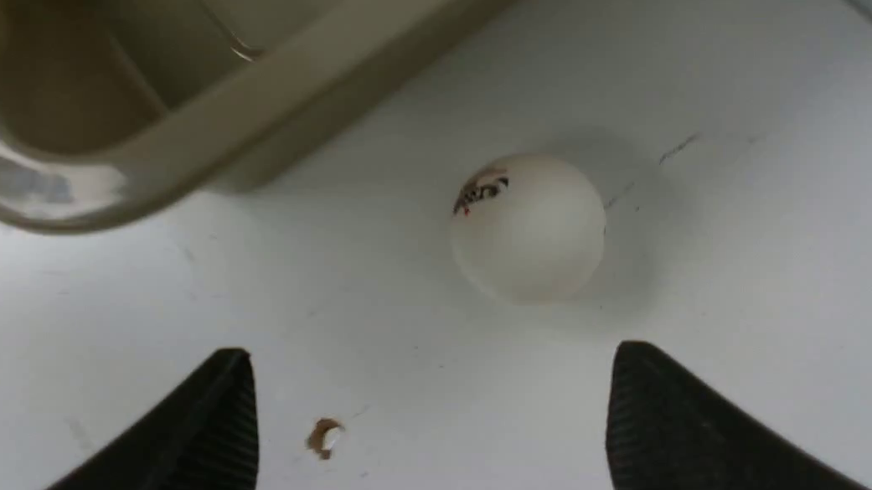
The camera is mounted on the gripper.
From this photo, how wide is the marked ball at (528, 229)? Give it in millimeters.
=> Looks like 42 mm.
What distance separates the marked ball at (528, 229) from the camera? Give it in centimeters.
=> The marked ball at (528, 229) sits about 19.3 cm away.
